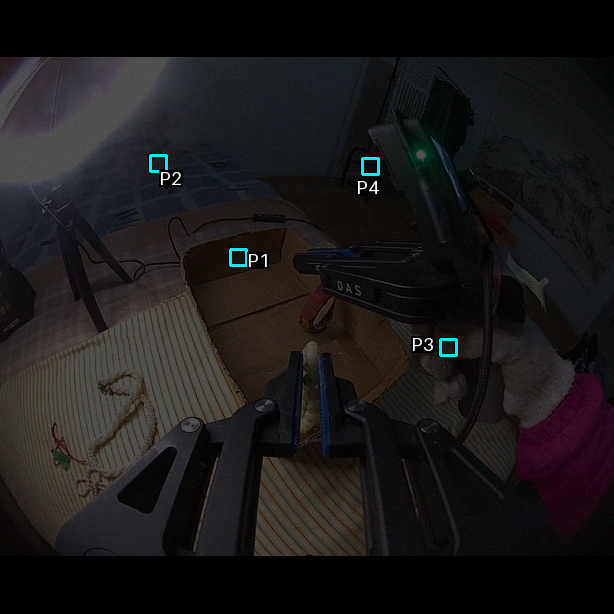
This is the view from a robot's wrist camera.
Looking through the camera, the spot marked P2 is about 0.728 m away.
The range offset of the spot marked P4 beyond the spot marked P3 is 1.531 m.
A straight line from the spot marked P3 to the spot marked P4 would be 1.937 m long.
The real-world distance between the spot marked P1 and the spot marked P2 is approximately 0.836 m.
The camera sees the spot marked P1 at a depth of 0.331 m.
